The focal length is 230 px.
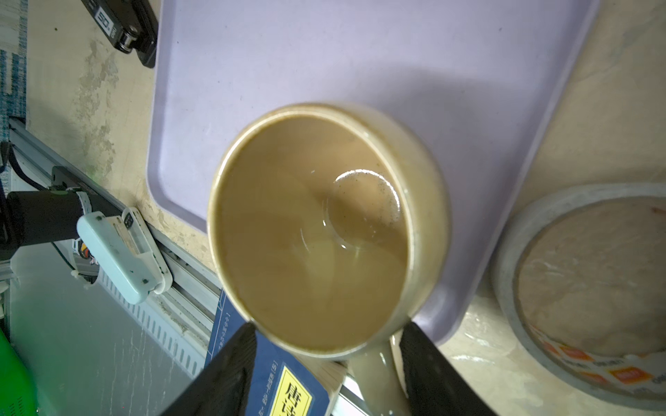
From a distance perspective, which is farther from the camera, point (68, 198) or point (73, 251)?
point (73, 251)

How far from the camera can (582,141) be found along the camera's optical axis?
11.5cm

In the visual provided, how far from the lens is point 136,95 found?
10.52 inches

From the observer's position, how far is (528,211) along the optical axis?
118 millimetres

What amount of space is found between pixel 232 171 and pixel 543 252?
0.526 feet

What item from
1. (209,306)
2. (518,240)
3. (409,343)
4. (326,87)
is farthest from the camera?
(209,306)

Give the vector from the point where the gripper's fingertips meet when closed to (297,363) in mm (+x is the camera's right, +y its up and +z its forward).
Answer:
(-23, -62, 82)

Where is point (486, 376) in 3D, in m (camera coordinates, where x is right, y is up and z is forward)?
(0.095, -0.097, 0.141)

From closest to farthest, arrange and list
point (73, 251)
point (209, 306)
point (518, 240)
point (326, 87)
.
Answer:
point (518, 240), point (326, 87), point (209, 306), point (73, 251)

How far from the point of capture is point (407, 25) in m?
0.14

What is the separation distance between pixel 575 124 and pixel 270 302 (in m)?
0.17

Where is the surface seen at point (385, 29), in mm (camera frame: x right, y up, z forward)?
(35, 103, 147)

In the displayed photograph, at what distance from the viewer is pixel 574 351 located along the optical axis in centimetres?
12.0

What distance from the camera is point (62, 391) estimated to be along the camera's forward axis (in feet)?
1.40

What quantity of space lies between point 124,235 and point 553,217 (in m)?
0.36

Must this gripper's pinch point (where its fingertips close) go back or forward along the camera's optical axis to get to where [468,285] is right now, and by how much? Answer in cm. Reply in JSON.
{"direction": "forward", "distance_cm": 3.7}

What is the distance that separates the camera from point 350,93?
15.9 cm

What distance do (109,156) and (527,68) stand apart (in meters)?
0.43

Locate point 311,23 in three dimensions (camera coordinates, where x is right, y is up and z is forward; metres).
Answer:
(-0.013, 0.121, 0.167)

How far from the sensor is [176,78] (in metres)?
0.23

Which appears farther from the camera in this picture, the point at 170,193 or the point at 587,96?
the point at 170,193

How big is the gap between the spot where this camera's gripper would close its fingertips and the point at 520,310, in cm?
9.6

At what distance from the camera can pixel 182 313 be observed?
26.0 centimetres

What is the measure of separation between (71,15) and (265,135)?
44.3cm

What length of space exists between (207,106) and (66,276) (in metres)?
0.41

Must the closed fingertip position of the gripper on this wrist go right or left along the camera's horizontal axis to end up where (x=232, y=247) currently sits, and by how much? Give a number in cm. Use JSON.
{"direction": "left", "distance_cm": 4.1}

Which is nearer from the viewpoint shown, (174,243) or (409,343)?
(409,343)
